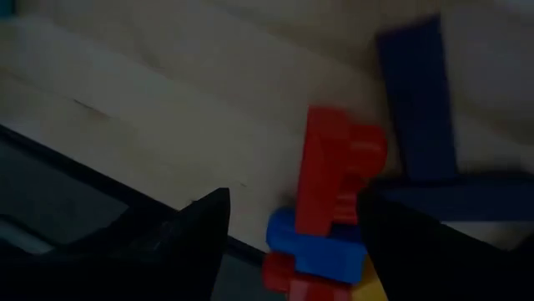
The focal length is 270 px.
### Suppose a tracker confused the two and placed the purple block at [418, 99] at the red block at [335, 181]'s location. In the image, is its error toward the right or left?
left

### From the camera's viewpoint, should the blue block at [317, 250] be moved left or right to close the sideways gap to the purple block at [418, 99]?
right

